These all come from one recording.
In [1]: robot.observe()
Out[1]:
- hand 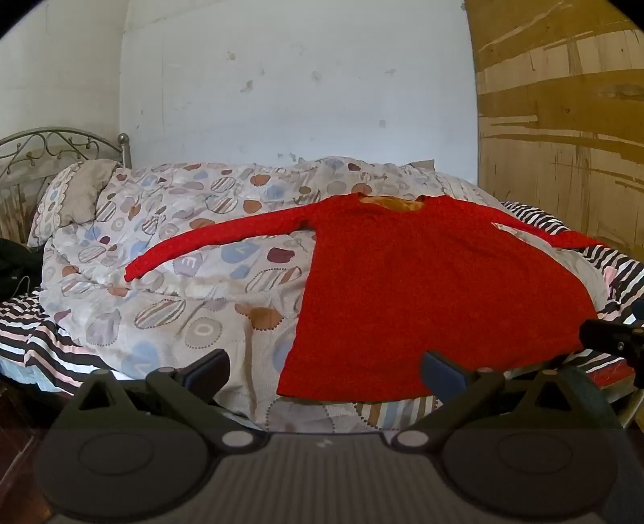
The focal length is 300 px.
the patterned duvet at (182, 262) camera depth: 1.6ft.
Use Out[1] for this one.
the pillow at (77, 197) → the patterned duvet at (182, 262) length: 2.1ft.
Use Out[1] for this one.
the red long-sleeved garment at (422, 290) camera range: 1.1ft.
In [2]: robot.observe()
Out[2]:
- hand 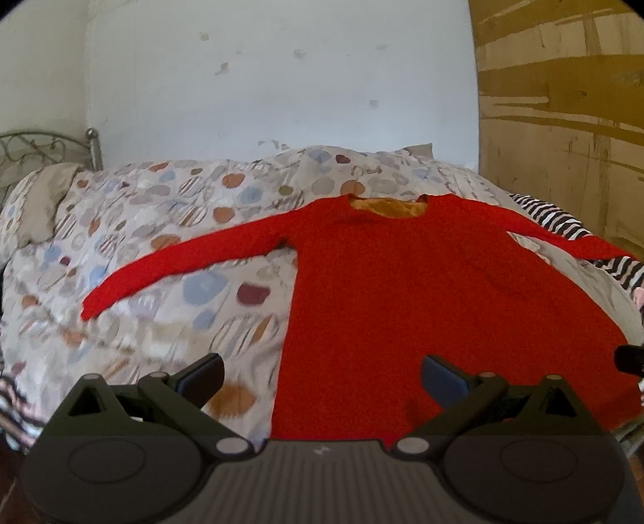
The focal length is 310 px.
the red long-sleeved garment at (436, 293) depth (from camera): 1.1ft.
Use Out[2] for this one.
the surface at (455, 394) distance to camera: 0.3ft.
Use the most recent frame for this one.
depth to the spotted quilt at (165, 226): 1.9ft.
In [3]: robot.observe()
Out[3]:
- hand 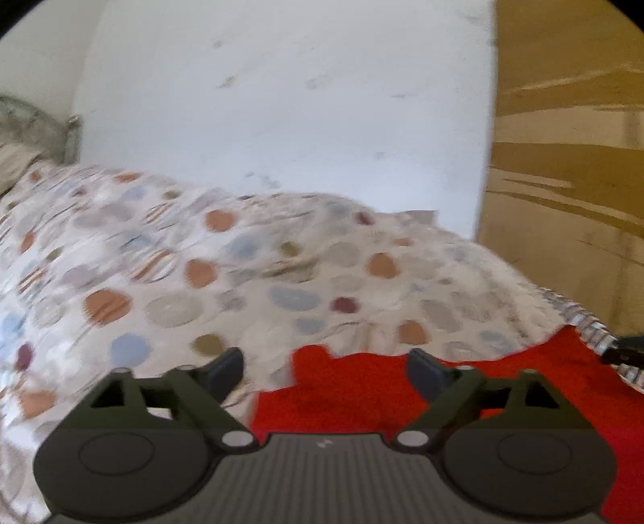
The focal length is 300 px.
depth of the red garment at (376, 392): 0.8ft.
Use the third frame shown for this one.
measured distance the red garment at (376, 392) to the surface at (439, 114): 4.9ft.
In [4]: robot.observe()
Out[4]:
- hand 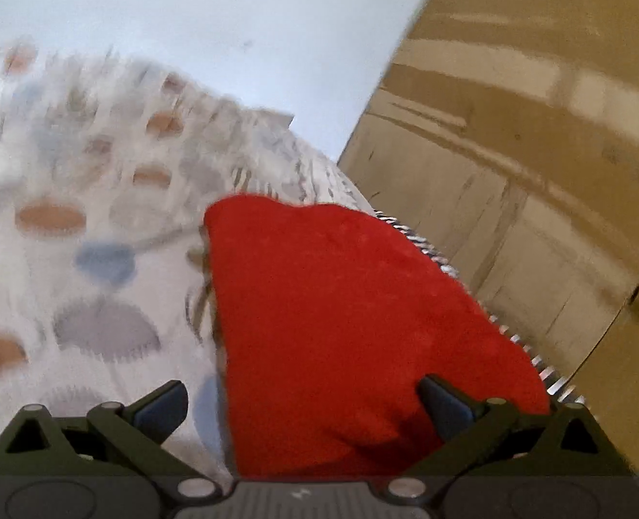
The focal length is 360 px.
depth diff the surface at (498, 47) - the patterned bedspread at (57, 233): 2.5ft.
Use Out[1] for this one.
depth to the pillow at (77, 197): 2.3ft.
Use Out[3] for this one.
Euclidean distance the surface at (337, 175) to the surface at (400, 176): 1.0ft.
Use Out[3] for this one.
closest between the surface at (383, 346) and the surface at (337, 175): The surface at (383, 346).
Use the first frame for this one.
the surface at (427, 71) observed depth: 4.5ft.
